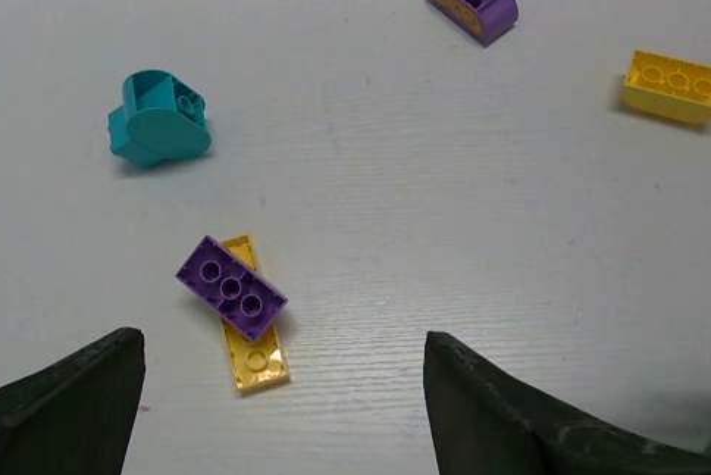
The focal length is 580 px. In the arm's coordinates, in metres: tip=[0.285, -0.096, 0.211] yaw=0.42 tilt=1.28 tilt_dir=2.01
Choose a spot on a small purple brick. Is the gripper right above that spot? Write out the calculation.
Small purple brick: pixel (213, 274)
Where the gripper would land: (312, 439)
Error right in the image ≈ -0.058 m
Error up in the image ≈ 0.093 m
Image right, in the arm's axes = (cos(yaw), sin(yaw)) = (cos(0.42), sin(0.42)) = (0.913, 0.408)
Image up, in the arm's axes = (-sin(yaw), cos(yaw)) = (-0.408, 0.913)
Move = error right × image right + error up × image up = -0.058 × (0.913, 0.408) + 0.093 × (-0.408, 0.913) = (-0.091, 0.061) m
New position = tip + move = (0.285, -0.096) + (-0.091, 0.061) = (0.194, -0.035) m
Distance to move = √((-0.091)² + 0.061²) = 0.110 m
Lined up (within 0.02 m)? 0.110 ≥ 0.02, so no
